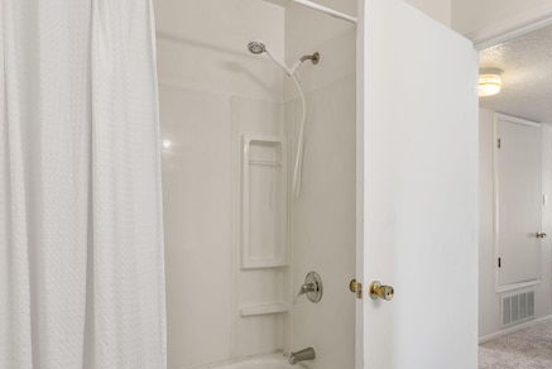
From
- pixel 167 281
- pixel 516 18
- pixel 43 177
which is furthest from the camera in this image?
pixel 167 281

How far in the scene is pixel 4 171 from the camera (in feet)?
3.09

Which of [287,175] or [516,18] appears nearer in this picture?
[516,18]

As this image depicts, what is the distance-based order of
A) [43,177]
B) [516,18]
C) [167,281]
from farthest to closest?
[167,281] → [516,18] → [43,177]

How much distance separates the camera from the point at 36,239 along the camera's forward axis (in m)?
0.99

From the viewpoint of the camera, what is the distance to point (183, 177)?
1965 mm

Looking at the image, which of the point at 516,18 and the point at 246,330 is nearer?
the point at 516,18

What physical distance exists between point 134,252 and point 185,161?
0.95 m

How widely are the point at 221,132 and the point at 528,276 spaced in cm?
360

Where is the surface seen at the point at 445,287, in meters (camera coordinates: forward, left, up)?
(1.50, -0.73, -0.44)

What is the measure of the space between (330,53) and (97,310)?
58.0 inches

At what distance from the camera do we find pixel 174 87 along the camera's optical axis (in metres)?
1.96

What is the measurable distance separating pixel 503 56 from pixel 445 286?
190cm

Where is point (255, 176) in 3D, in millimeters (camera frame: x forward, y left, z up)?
(2136, 106, 43)

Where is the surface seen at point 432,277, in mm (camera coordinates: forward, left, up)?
(1444, -645, -382)

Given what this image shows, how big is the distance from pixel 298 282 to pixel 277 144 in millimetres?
801

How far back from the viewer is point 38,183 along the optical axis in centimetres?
100

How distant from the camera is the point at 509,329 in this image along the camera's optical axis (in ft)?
11.3

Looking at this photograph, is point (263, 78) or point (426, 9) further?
point (263, 78)

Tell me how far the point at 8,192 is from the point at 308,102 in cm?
140

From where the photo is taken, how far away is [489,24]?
1.62 meters

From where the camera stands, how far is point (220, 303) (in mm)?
2031

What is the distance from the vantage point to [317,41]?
6.35 ft
